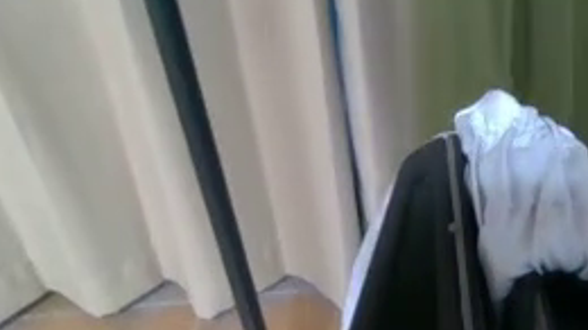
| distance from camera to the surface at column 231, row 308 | 113 centimetres |
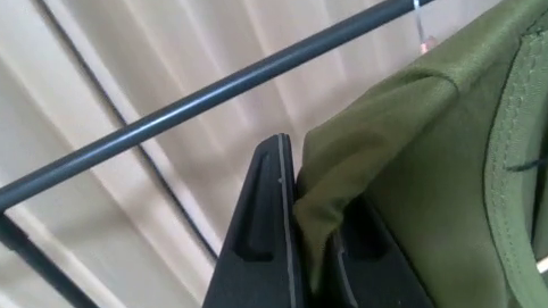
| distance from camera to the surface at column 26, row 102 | 59 centimetres |
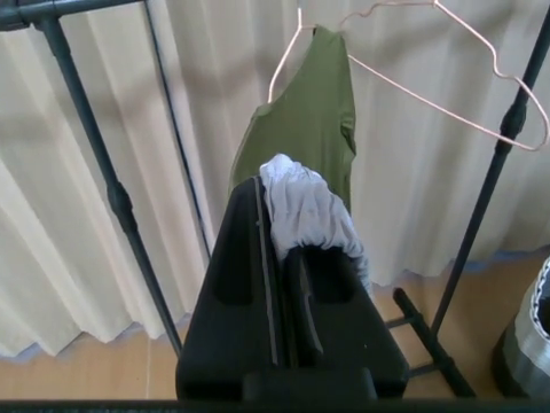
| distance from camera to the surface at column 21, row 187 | 79 centimetres |
